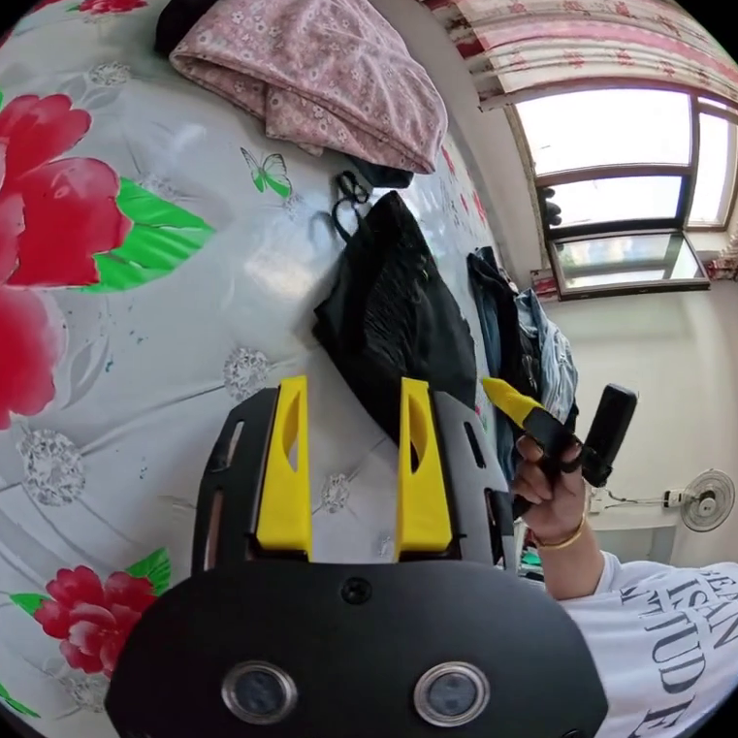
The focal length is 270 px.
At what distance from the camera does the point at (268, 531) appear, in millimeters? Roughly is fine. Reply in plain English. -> That's 59 mm.
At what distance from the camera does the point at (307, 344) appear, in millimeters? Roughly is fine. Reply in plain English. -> That's 204 mm.
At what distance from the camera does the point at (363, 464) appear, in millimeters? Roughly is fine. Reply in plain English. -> That's 248 mm.
